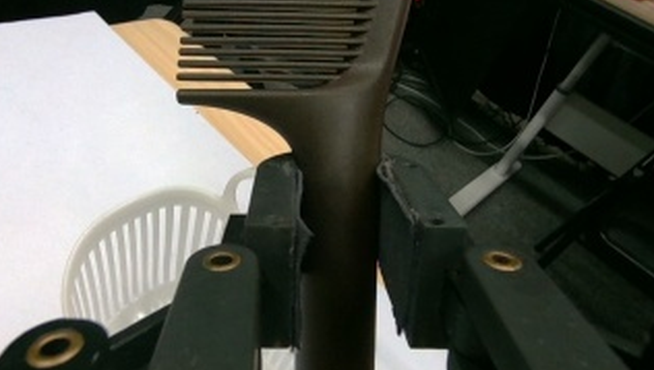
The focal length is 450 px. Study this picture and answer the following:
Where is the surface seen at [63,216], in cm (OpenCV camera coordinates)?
(-18.3, 2.2, 30.0)

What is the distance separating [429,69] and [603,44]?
0.615m

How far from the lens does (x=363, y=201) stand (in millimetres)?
88

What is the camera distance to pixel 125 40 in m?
0.494

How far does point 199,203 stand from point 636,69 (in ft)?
4.893

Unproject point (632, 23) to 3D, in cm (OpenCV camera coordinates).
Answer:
(50.9, -27.1, 76.9)

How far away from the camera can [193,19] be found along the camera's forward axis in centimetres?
8.1

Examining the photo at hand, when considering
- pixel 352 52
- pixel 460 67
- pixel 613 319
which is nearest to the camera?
pixel 352 52

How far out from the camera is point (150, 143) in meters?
0.373

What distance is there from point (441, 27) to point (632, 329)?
44.50 inches

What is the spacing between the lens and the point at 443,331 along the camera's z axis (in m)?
0.078

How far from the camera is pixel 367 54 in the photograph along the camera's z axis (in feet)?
0.267

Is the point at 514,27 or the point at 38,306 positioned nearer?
the point at 38,306

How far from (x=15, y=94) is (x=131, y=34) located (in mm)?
179

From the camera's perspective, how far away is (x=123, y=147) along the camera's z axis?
14.15 inches

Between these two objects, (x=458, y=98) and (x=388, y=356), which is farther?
(x=458, y=98)

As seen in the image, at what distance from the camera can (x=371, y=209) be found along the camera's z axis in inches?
3.52

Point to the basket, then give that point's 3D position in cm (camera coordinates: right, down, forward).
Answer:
(141,249), at (-9.8, 3.4, 23.3)

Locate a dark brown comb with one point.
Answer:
[338, 135]
